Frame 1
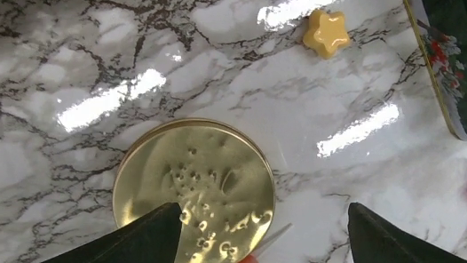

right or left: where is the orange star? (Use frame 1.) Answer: Right.
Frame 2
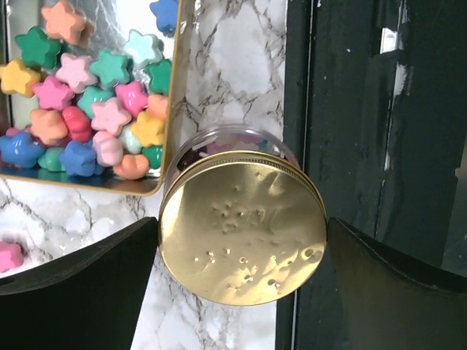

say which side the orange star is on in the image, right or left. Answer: Left.
